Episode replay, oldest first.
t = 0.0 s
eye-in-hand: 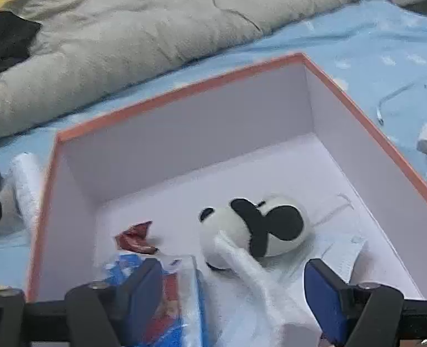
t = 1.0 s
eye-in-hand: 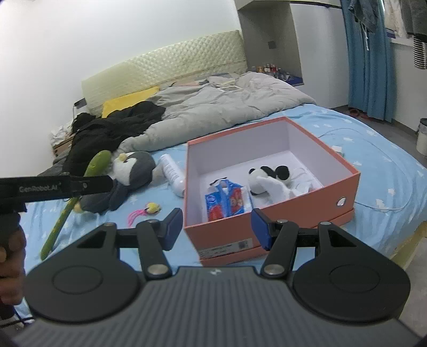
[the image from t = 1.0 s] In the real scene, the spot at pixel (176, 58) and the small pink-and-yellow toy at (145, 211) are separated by 178.1 centimeters, point to point.
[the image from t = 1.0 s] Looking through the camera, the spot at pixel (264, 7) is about 153.1 centimeters away.
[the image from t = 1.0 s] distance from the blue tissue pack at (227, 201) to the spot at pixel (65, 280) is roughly 34.2 centimeters
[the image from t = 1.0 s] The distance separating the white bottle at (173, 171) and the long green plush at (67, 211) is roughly 37.7 centimeters.
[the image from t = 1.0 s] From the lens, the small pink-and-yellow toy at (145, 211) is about 52.4 centimeters away.
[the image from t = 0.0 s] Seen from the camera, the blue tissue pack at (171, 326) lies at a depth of 32.3 centimeters.
